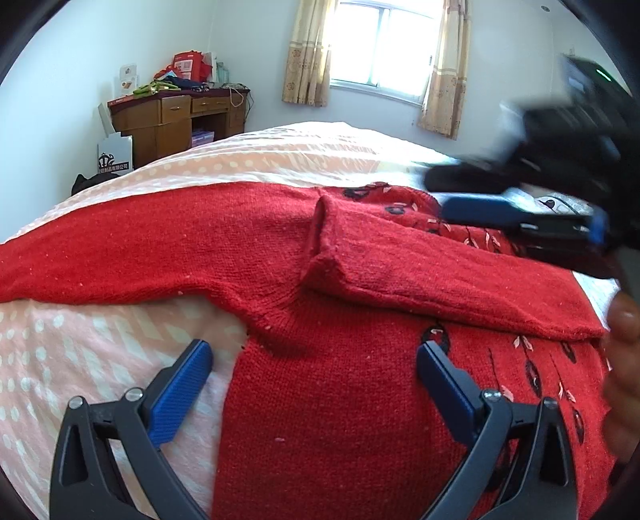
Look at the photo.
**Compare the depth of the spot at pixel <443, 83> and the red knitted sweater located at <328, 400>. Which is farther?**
Between the spot at pixel <443, 83> and the red knitted sweater located at <328, 400>, the more distant from the lens is the spot at pixel <443, 83>.

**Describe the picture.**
A partly folded red sweater lies on a bed between gripper jaws, with a wooden desk and a curtained window behind it.

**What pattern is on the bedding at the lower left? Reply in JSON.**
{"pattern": "dots"}

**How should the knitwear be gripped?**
Gently, without snagging the knit

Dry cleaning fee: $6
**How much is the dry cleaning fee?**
The dry cleaning fee is $6.

